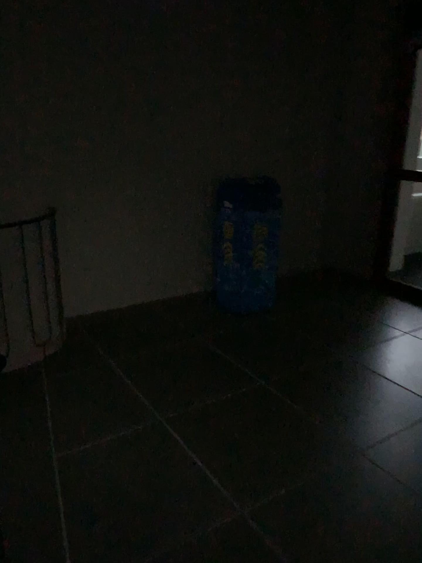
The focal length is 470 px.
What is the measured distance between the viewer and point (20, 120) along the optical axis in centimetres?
298

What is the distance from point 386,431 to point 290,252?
93.1 inches

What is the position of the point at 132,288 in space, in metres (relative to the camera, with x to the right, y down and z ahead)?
(-0.63, 0.10, 3.75)

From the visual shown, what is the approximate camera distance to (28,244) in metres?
3.23

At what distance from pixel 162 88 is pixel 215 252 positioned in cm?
135

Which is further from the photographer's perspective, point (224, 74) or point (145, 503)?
point (224, 74)

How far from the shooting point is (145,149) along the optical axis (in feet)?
11.4

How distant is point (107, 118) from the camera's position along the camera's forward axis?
327 cm

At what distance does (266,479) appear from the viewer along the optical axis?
202cm

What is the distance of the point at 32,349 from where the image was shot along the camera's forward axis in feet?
11.2

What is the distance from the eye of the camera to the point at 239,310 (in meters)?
3.78

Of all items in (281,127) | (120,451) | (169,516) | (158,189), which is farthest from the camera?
(281,127)

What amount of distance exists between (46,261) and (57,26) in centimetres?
153

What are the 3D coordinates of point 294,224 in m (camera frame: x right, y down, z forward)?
(0.80, -0.48, 4.44)

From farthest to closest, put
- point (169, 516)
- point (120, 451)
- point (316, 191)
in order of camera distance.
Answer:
point (316, 191)
point (120, 451)
point (169, 516)

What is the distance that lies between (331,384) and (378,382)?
28 centimetres

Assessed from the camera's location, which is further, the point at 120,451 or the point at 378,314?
the point at 378,314

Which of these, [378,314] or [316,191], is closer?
[378,314]

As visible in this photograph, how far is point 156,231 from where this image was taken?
3715 mm

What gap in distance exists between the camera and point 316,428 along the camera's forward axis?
2.37m

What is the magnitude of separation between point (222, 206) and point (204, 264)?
1.82ft

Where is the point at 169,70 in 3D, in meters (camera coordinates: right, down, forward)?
(-0.30, -1.49, 3.41)

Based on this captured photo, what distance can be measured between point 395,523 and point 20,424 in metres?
1.79
